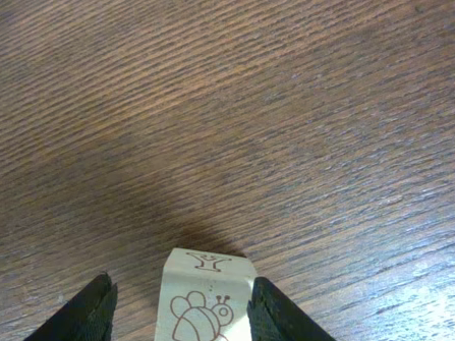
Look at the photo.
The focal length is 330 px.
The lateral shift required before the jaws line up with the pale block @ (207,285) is 8 mm right.
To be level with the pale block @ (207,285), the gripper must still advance 7 mm.
